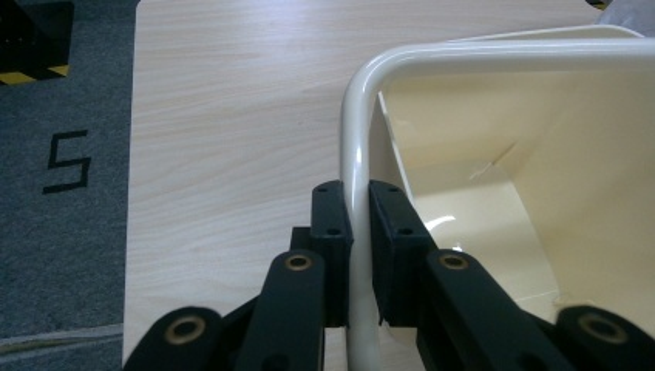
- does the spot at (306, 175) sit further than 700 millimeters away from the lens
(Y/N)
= N
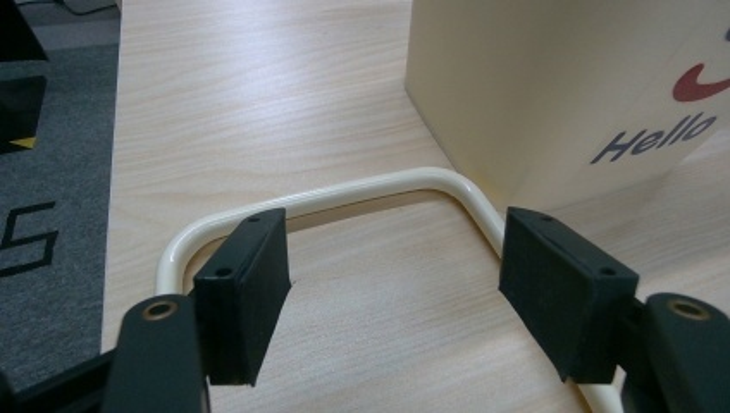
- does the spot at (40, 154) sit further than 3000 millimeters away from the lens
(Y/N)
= N
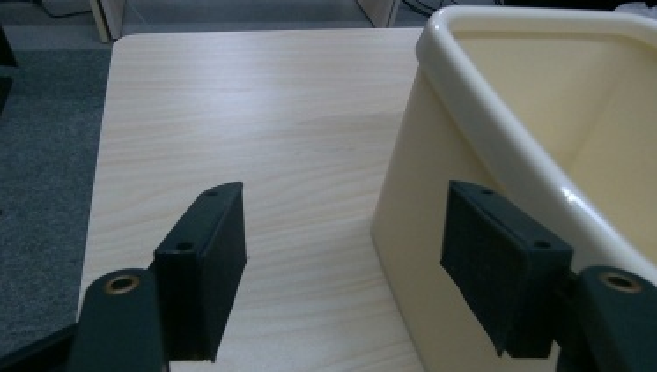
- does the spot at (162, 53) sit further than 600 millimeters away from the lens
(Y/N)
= N
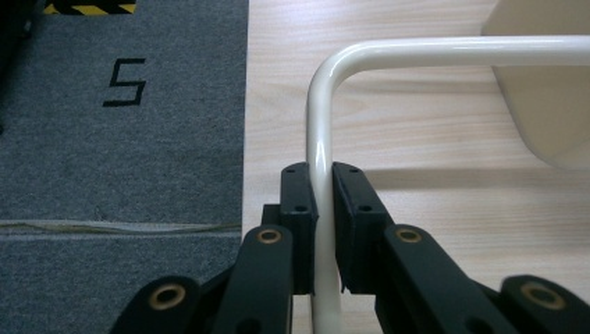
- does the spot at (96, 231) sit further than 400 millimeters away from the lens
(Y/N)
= Y
